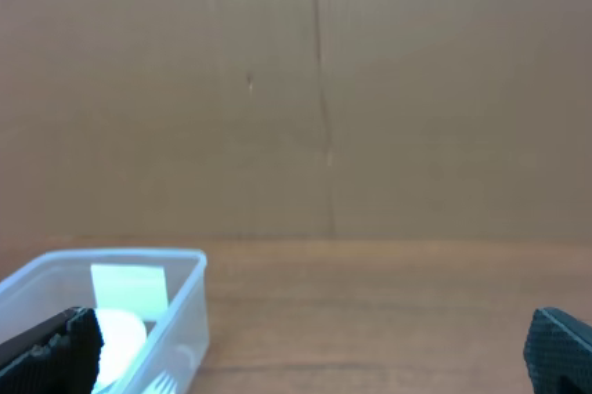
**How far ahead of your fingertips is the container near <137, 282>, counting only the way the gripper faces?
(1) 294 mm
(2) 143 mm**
1

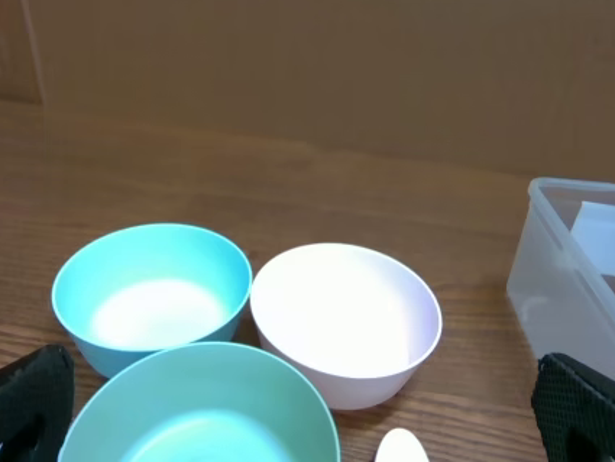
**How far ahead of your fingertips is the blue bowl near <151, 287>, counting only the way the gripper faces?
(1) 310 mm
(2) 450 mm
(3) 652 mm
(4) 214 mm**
4

